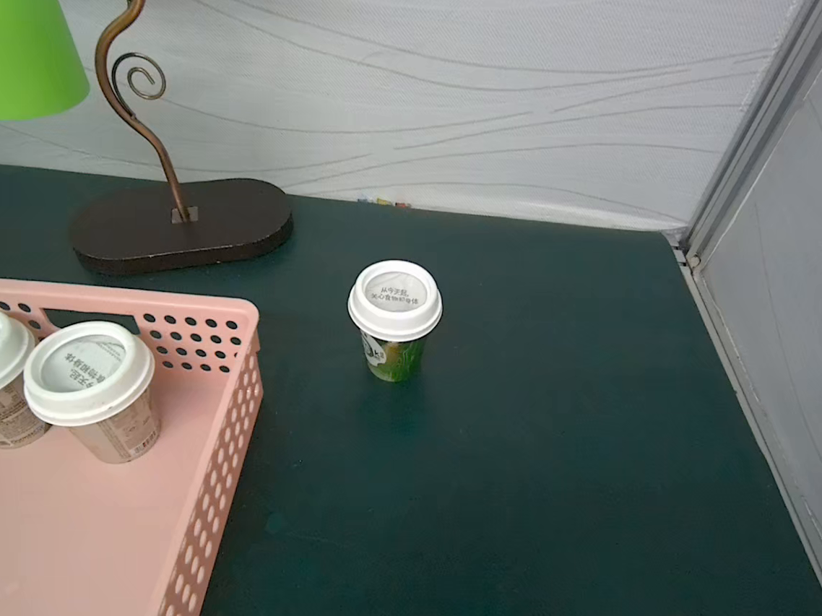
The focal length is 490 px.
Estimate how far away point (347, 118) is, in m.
0.541
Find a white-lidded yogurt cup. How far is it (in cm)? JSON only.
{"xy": [89, 368], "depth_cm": 31.6}
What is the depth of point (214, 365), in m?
0.385
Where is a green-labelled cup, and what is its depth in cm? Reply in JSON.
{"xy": [393, 299], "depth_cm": 37.8}
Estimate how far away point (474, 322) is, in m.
0.478
